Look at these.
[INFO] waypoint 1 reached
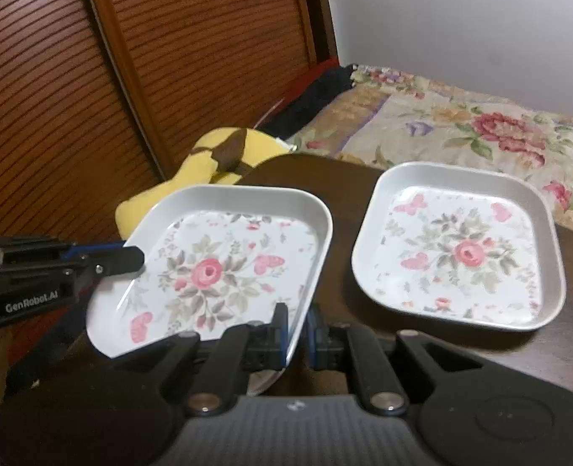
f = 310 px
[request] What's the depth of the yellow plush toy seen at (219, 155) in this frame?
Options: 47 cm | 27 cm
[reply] 47 cm
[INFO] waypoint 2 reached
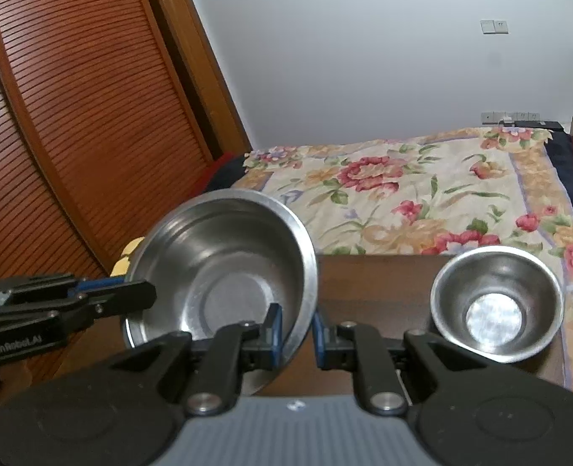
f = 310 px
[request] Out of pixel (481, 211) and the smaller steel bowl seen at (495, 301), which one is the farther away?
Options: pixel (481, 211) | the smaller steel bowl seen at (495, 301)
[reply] pixel (481, 211)
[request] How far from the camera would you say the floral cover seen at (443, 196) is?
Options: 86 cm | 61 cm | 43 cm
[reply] 86 cm
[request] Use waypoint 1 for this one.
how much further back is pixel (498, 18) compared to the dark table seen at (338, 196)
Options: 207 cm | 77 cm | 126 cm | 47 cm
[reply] 77 cm
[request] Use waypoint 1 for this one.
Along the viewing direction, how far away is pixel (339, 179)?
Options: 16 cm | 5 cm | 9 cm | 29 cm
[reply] 29 cm
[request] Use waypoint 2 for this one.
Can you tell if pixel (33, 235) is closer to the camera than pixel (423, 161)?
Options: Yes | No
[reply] Yes
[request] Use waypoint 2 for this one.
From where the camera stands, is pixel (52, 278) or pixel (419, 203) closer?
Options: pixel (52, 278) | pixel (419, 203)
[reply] pixel (52, 278)
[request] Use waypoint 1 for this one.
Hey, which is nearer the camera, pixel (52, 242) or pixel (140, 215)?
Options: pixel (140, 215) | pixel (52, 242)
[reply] pixel (52, 242)
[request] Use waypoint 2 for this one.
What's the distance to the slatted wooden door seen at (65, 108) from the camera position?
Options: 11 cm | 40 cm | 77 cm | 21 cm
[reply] 77 cm
